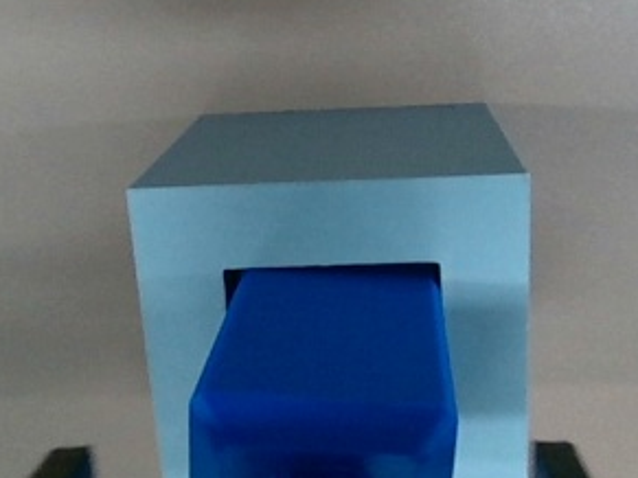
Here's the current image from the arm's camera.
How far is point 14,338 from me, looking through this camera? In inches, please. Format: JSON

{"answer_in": 11.8}

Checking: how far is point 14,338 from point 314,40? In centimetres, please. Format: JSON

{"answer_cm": 14.6}

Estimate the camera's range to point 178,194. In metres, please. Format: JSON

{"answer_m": 0.195}

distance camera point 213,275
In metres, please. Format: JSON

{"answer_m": 0.201}

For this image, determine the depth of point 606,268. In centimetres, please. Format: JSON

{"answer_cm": 27.7}

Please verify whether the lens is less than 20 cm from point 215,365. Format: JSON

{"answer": true}

